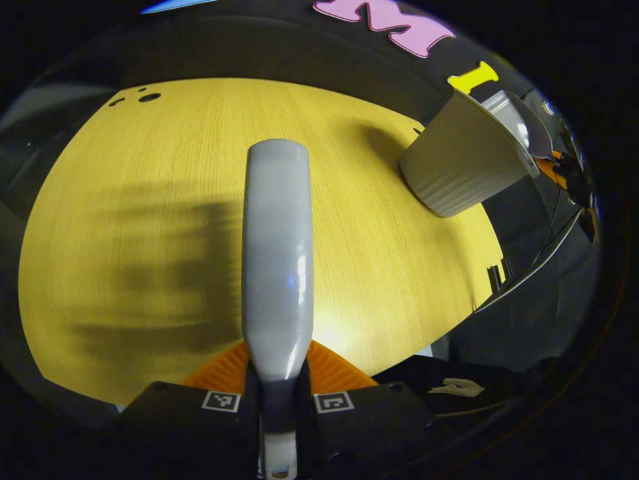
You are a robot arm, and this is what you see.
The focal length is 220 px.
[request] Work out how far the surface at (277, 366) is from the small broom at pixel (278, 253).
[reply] Somewhere around 6.5 centimetres.
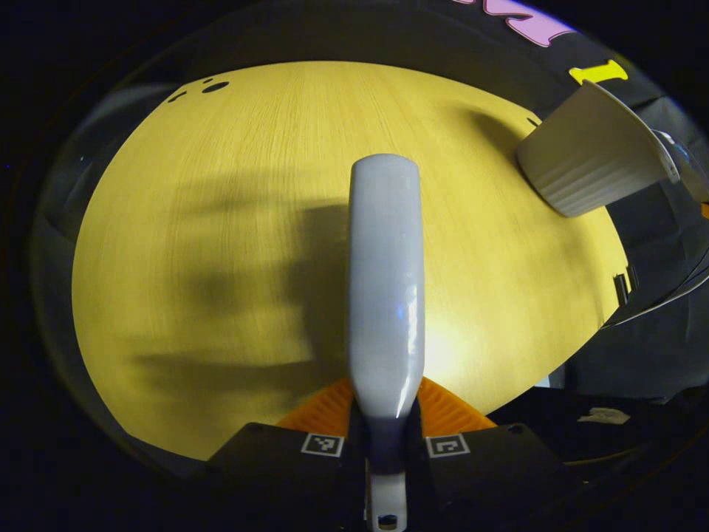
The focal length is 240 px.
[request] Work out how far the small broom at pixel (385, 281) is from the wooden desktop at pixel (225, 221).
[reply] Somewhere around 16.0 centimetres.
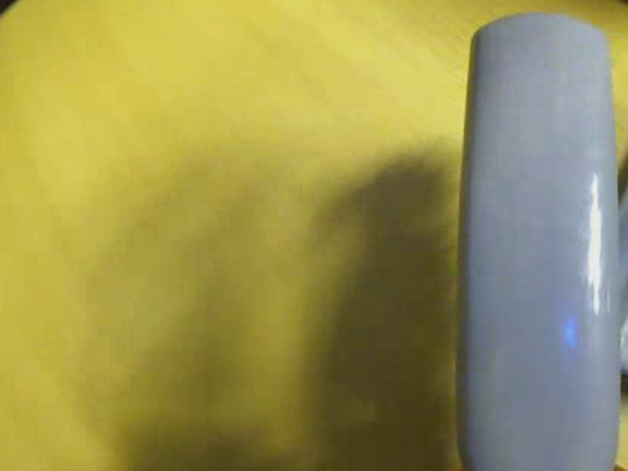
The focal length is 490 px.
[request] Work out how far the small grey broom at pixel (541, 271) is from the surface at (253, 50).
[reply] Somewhere around 23.8 centimetres.
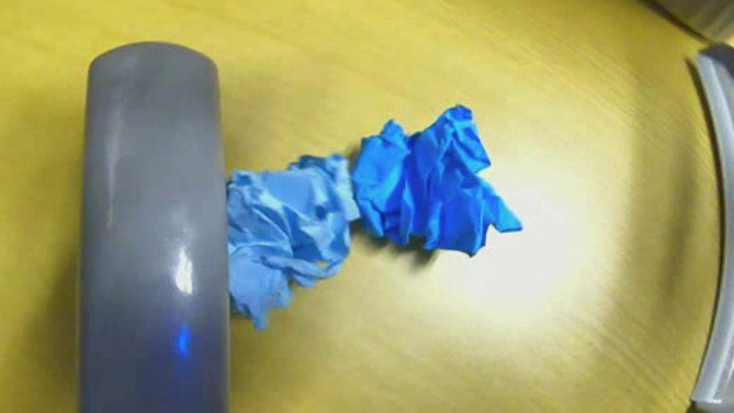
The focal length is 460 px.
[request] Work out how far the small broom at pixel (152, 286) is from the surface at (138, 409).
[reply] Somewhere around 3.3 centimetres.
